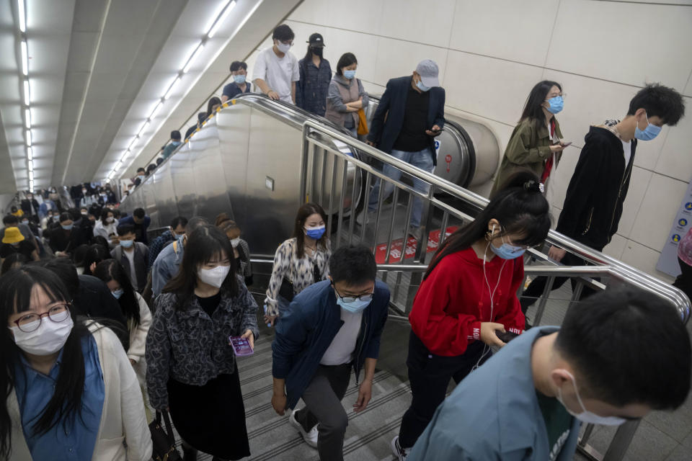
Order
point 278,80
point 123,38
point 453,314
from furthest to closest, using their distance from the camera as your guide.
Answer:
point 123,38
point 278,80
point 453,314

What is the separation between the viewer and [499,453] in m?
1.09

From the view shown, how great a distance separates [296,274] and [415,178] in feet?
3.47

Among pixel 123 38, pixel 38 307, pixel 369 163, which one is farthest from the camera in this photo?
pixel 123 38

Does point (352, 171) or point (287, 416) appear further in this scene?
point (352, 171)

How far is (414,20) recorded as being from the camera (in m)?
7.27

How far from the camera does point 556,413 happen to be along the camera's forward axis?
119cm

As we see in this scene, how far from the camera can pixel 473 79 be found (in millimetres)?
6328

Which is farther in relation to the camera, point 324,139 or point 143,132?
point 143,132

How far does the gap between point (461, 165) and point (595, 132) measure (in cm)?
254

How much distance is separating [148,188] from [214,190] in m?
3.90

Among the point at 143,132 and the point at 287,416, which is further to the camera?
the point at 143,132

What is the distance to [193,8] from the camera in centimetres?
915

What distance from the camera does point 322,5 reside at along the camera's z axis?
996 cm

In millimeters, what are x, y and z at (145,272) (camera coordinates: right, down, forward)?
(-2205, 465, 5070)

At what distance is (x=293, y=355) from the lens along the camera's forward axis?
2398 mm

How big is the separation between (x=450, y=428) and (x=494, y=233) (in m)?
1.05

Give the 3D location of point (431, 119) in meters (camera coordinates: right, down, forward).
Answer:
(0.84, -1.10, 4.52)

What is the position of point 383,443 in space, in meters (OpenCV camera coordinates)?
(0.23, 1.32, 2.86)

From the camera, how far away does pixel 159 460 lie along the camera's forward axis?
215 centimetres

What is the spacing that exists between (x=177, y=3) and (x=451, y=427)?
31.0ft

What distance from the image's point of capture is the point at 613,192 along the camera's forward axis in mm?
3279

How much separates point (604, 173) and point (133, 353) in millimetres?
3251
